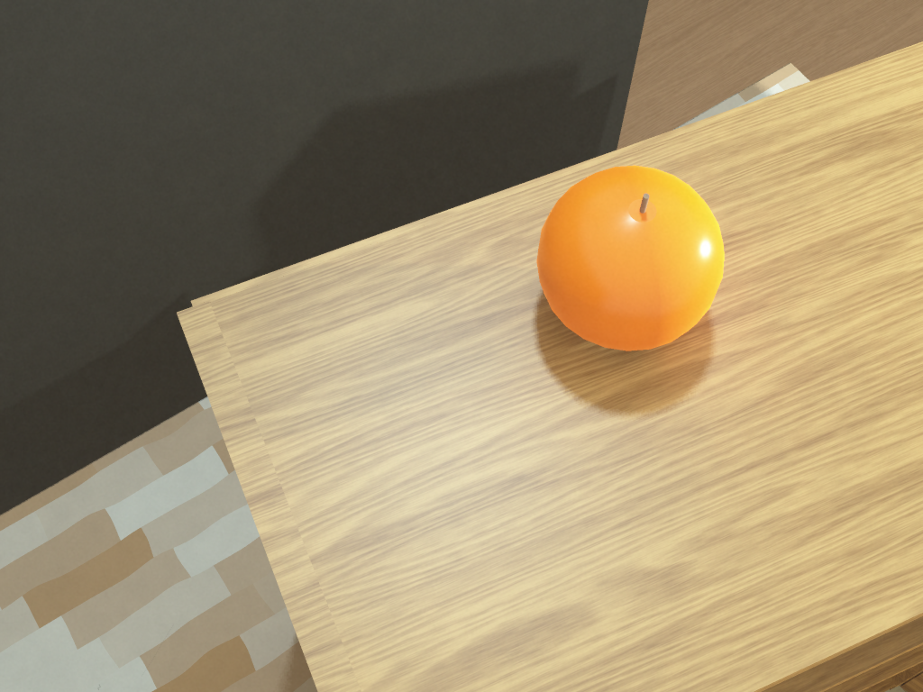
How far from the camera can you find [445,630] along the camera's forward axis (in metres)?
0.466

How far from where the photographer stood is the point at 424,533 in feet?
1.588

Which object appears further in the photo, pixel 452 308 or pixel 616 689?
pixel 452 308

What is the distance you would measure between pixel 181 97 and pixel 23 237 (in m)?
0.202

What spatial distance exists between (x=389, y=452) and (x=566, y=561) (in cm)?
8.7

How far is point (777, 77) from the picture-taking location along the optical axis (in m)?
1.265

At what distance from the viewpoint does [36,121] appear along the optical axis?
1.023 m

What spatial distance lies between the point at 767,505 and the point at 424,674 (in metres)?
0.157

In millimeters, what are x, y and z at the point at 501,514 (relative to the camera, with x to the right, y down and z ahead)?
(17, 69, 488)

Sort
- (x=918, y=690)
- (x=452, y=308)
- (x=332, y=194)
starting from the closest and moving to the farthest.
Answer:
(x=452, y=308), (x=918, y=690), (x=332, y=194)

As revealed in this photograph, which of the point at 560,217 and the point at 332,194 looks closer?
the point at 560,217

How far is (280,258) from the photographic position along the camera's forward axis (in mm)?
1422

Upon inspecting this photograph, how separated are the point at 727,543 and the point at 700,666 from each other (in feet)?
0.170

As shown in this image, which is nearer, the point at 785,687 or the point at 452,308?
the point at 452,308

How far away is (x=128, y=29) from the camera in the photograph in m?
1.004

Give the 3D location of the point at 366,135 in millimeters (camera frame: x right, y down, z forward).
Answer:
(-107, -236, 1331)

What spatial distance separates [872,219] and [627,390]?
15.1 centimetres

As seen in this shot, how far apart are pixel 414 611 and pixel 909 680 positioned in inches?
24.93

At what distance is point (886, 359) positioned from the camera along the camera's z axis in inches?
20.64

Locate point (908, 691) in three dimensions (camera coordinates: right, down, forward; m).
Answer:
(0.363, 0.281, 0.964)

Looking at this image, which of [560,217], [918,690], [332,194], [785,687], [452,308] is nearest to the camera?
[560,217]

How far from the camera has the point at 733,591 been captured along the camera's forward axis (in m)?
0.475

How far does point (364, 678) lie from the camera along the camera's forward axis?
0.457 metres
